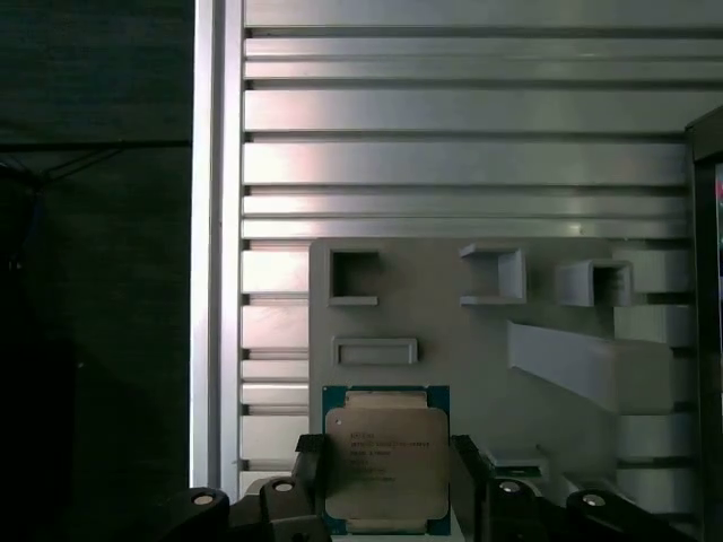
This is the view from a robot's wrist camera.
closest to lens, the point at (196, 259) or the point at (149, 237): The point at (196, 259)
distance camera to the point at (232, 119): 33.1 centimeters
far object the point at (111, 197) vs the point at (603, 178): The point at (111, 197)
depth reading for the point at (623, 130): 33.0 centimeters
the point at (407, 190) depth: 32.9 centimeters
